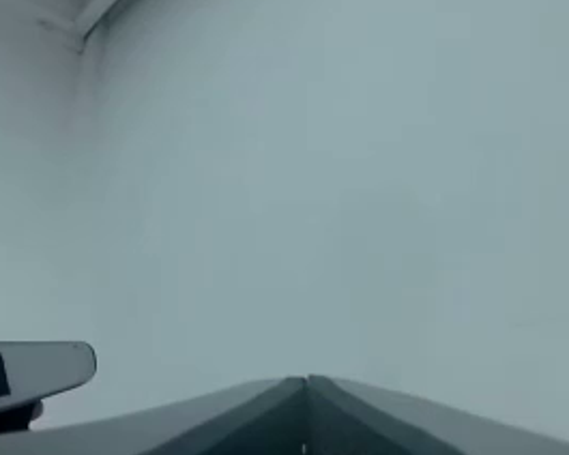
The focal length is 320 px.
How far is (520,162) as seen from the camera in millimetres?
488

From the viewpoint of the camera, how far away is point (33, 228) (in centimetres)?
133.2

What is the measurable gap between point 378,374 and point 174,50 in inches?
49.41

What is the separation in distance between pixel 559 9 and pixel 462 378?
751mm

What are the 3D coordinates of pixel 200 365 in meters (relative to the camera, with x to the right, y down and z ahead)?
(-0.231, 0.379, 0.845)

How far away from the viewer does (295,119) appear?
2.526 ft

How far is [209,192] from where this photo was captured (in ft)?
2.95

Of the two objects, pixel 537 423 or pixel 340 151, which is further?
pixel 340 151

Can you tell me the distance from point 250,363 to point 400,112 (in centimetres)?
66.9

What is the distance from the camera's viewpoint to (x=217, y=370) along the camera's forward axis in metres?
0.81

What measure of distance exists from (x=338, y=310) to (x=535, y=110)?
546mm

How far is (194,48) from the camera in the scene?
105.1cm

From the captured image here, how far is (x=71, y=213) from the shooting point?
140.4 cm

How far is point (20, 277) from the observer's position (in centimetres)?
125.3

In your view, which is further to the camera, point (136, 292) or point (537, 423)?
point (136, 292)

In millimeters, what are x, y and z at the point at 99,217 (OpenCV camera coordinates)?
(-755, -37, 1239)

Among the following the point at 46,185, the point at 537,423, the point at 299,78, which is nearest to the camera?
the point at 537,423

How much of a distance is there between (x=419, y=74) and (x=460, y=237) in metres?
0.35

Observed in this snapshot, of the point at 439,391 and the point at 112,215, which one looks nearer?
the point at 439,391

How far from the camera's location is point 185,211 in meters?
0.94

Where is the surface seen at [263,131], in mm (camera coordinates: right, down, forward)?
(-57, -248, 821)

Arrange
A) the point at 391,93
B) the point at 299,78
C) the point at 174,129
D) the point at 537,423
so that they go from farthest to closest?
the point at 174,129 > the point at 299,78 > the point at 391,93 > the point at 537,423

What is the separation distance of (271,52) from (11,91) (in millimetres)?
1418
